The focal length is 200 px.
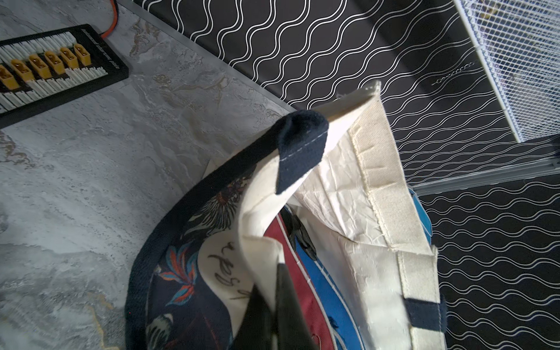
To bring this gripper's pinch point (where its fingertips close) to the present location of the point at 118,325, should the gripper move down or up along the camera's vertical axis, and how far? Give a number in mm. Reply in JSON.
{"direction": "down", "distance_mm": 106}

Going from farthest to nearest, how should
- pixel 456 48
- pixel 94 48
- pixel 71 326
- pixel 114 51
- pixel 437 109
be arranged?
pixel 437 109 > pixel 456 48 > pixel 114 51 > pixel 94 48 > pixel 71 326

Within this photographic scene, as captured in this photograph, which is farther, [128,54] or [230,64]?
[230,64]

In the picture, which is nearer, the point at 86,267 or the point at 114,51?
the point at 86,267

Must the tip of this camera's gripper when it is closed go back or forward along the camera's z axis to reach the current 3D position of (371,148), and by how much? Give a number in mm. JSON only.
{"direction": "forward", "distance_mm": 92}

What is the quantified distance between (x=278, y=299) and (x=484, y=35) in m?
0.293

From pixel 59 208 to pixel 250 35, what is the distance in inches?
14.40

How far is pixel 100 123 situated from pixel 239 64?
0.275 metres

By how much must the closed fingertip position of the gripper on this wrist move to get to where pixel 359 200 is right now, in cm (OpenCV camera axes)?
(9.4, -1.5, 12.6)

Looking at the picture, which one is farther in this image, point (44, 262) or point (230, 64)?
point (230, 64)

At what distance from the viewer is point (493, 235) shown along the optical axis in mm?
644

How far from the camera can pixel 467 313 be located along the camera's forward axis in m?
0.633

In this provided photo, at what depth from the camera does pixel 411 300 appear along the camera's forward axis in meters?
0.237

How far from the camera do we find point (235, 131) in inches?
14.10

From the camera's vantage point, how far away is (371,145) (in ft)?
0.607

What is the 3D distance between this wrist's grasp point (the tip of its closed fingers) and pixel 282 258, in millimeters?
14

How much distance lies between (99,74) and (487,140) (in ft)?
2.905

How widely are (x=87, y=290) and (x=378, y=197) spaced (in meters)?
0.317

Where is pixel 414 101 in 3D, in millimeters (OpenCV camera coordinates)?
(333, -149, 470)

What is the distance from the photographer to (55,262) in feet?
0.631

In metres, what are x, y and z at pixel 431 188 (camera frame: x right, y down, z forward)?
(0.654, 0.084, 0.822)

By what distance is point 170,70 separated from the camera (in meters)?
0.318

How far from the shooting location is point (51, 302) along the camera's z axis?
184 mm

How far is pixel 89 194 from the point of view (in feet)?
0.721

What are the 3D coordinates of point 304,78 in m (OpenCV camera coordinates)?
(0.063, -0.187, 0.438)

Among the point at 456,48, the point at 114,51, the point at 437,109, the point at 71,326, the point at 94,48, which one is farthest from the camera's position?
the point at 437,109

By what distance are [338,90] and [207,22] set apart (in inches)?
11.87
